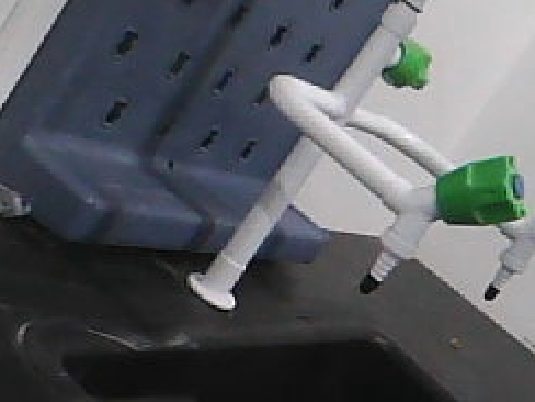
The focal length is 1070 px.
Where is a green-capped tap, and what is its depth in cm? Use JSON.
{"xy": [479, 194], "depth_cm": 66.5}
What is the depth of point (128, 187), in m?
0.82
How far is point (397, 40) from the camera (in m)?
0.84
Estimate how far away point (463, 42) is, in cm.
134.5
